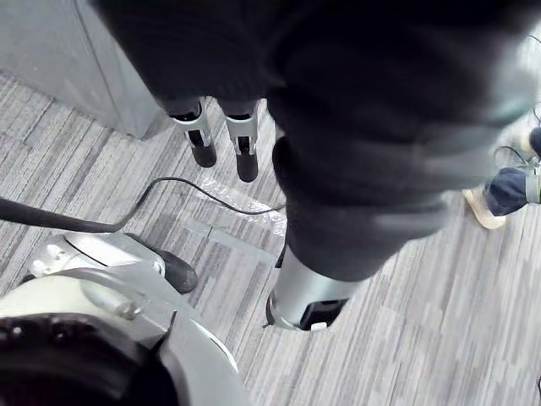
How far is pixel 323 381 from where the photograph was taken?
739 millimetres

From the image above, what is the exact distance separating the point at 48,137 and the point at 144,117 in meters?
0.202

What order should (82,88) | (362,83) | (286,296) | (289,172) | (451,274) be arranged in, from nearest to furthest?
1. (362,83)
2. (289,172)
3. (286,296)
4. (82,88)
5. (451,274)

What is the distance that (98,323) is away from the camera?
0.603 feet

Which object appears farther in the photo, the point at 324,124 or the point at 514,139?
the point at 514,139

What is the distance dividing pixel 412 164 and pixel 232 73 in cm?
5.1

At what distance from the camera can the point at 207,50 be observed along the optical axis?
0.208 feet

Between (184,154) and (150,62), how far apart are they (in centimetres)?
60.1

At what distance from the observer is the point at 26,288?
0.645 feet

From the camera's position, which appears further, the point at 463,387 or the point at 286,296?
the point at 463,387

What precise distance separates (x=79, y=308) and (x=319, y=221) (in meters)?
0.202

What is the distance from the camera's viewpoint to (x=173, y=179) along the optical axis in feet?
2.029

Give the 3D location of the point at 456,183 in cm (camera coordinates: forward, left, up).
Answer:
(6.6, -4.5, 0.7)

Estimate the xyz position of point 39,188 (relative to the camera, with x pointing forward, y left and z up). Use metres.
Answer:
(0.536, 0.498, 0.050)

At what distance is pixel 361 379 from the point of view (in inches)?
31.02

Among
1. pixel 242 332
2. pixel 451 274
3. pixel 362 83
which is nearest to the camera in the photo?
pixel 362 83

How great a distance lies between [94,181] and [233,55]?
0.645 meters

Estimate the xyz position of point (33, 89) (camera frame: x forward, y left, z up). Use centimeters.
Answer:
(54.7, 52.5, 26.3)

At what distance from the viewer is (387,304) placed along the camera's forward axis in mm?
835

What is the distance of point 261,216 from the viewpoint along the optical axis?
68.9cm

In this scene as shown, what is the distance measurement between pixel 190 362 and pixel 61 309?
9.9 cm

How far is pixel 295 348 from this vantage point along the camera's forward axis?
0.711m

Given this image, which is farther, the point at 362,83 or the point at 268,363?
the point at 268,363
